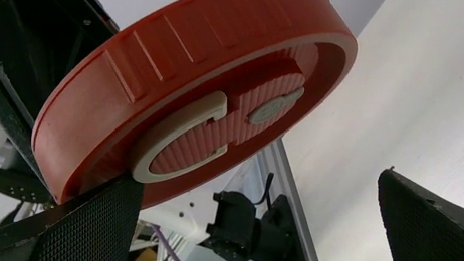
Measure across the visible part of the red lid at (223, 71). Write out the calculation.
Physical span ≈ 9.4 cm
Opposite edges: (44, 176), (332, 8)
Span in the image = √((332 - 44)² + (176 - 8)²) = 333 px
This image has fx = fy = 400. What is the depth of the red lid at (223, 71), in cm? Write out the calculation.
Distance = focal length × physical span / span in the image = 400 × 9.4 / 333 = 11.3 cm
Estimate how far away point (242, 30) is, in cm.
9.4
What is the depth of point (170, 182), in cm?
16.4
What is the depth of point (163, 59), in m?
0.091
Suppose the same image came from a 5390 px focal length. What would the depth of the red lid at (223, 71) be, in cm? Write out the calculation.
Distance = focal length × physical span / span in the image = 5390 × 9.4 / 333 = 152.2 cm
